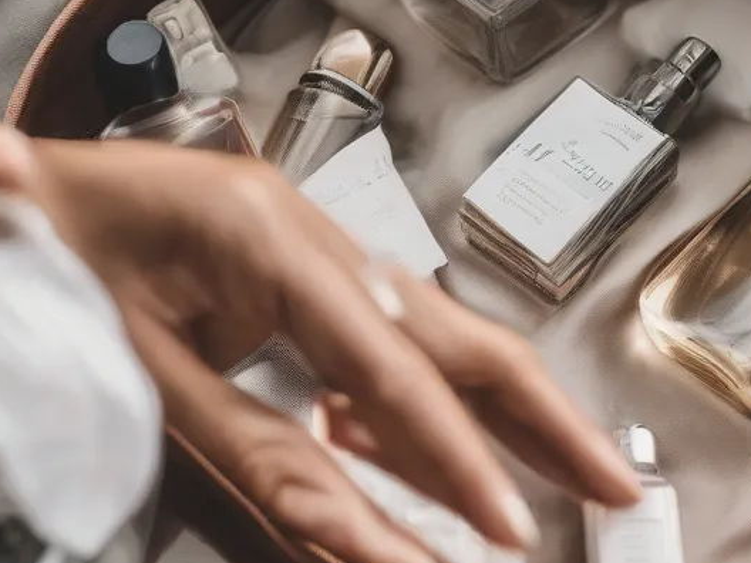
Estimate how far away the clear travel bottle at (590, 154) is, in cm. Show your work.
Edge pixels: (694, 37), (501, 270)
Real size ≈ 11.7 cm
Size in the image = sqrt((694 - 501)^2 + (270 - 37)^2) = 303 px
Focal length ≈ 1540 px
Depth = focal length * real size / size in the image = 1540 * 11.7 / 303 = 59.5 cm
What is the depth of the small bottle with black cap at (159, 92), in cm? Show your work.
Edge pixels: (100, 137), (251, 137)
Real size ≈ 5.8 cm
Size in the image = 251 - 100 = 151 px
Depth = focal length * real size / size in the image = 1540 * 5.8 / 151 = 59.2 cm
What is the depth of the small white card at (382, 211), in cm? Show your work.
Edge pixels: (336, 152), (440, 269)
Real size ≈ 6.1 cm
Size in the image = sqrt((440 - 336)^2 + (269 - 152)^2) = 157 px
Depth = focal length * real size / size in the image = 1540 * 6.1 / 157 = 59.8 cm
